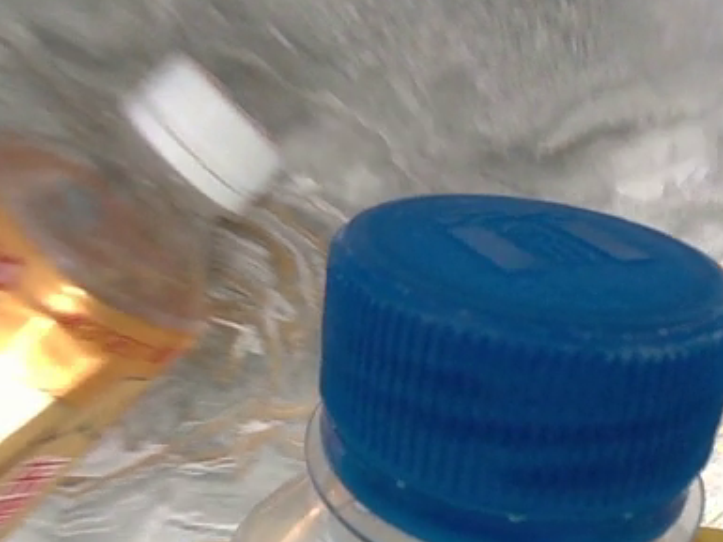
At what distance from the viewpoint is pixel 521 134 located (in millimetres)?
165

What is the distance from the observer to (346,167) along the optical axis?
0.175 m

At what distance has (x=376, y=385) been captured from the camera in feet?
0.227

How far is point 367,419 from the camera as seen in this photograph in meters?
0.071

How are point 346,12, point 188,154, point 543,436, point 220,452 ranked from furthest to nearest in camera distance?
point 220,452
point 346,12
point 188,154
point 543,436

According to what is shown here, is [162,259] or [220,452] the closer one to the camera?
[162,259]

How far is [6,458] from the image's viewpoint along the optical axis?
150 mm

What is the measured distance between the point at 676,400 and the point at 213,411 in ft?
0.486

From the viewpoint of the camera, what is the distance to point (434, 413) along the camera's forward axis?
66 mm

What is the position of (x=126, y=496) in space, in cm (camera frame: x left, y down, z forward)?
(6.3, 6.2, 20.6)

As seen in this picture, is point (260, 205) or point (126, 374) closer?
point (126, 374)

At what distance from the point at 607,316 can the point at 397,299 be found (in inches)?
0.78

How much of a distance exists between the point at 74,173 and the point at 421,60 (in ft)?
0.256

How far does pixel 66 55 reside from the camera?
0.609 ft

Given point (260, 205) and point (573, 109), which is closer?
point (573, 109)

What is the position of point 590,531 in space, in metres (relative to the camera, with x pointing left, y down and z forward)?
(-0.022, 0.026, 0.069)

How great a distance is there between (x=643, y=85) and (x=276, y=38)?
0.084m

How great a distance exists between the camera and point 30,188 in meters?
0.145

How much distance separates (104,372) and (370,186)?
0.071 m

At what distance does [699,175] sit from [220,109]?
104 mm

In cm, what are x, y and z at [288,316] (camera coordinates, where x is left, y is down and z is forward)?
(1.8, 1.1, 18.6)

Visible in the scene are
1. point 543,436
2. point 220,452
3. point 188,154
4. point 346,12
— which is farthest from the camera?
point 220,452

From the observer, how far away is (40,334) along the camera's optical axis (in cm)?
13.9
